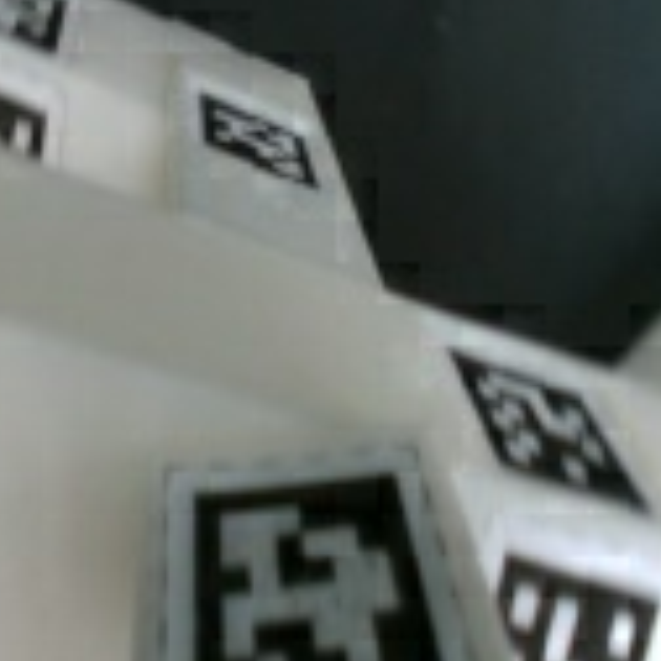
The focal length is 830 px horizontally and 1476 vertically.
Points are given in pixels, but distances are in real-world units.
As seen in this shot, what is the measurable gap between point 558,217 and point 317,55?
60mm

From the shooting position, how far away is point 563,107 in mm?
189

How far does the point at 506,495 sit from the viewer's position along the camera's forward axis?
0.092 m

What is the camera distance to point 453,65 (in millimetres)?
182

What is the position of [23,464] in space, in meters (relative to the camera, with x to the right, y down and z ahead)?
(-0.031, 0.008, 0.082)

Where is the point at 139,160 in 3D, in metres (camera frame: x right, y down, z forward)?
(-0.033, -0.017, 0.141)

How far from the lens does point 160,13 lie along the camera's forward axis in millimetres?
169

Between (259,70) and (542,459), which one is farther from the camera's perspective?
(259,70)

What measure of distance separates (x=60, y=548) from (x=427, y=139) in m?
0.118

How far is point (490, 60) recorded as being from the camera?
184 millimetres

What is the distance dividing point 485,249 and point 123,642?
0.407 feet

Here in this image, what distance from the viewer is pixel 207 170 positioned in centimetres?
12.0

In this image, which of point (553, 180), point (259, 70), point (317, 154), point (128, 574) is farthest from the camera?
point (553, 180)

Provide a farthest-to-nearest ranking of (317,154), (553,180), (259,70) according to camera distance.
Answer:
(553,180) > (259,70) > (317,154)

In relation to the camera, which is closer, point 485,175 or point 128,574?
point 128,574

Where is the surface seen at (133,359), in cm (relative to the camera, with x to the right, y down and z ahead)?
(-2.0, 0.2, 8.3)

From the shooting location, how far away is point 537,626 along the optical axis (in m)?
0.095

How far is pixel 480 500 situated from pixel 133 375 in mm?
38

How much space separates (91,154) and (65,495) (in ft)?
0.207

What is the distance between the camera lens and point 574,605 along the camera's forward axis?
96 mm

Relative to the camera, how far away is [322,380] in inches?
3.64

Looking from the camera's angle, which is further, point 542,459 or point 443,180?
point 443,180
